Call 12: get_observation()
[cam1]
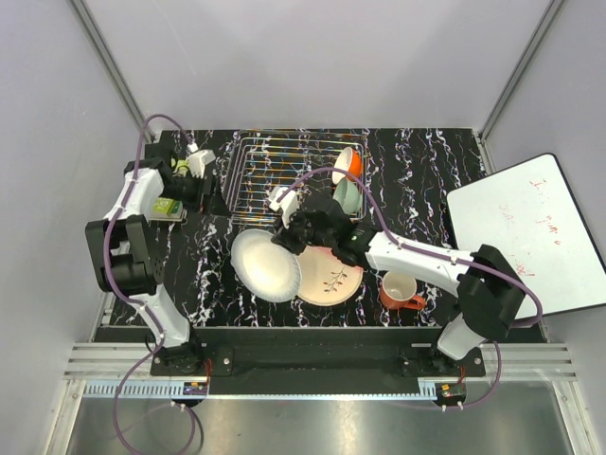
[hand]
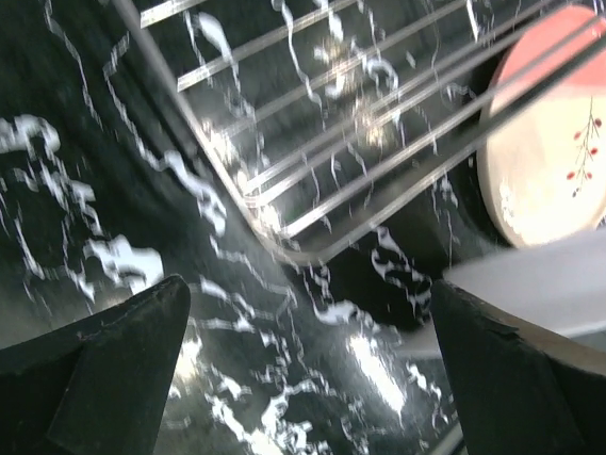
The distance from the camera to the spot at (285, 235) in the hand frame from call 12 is 263 millimeters.
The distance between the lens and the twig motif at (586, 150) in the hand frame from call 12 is 377 millimeters.
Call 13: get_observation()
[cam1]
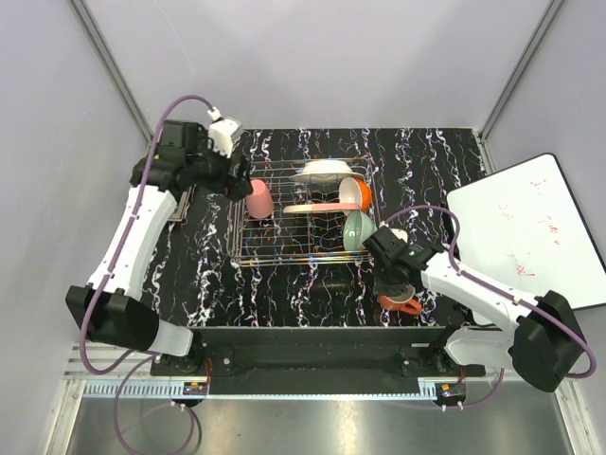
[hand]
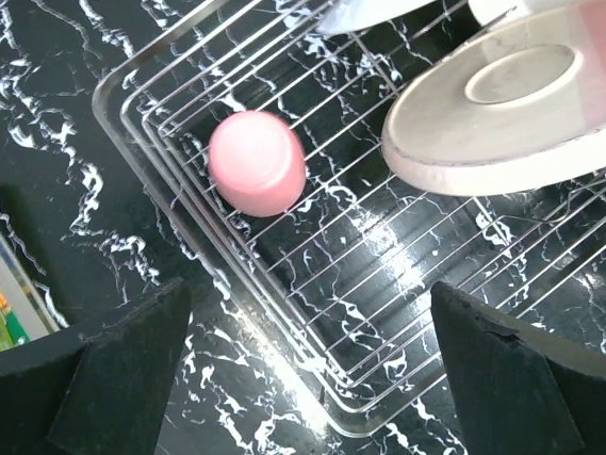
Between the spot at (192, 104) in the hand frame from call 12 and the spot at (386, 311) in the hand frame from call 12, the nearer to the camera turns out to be the spot at (192, 104) in the hand frame from call 12.
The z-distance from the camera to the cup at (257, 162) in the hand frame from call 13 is 264 millimeters.
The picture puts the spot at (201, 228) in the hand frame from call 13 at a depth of 396 millimeters.
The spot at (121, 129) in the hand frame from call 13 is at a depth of 396 millimeters.
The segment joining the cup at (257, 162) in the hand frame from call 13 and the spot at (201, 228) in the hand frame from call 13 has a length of 153 millimeters.
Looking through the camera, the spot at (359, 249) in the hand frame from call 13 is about 398 millimeters away.
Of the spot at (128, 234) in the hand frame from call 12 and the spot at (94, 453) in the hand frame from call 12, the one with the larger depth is the spot at (128, 234) in the hand frame from call 12.
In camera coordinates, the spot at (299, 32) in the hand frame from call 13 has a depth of 400 millimeters.
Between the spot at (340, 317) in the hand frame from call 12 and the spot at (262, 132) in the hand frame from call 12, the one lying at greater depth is the spot at (340, 317) in the hand frame from call 12.
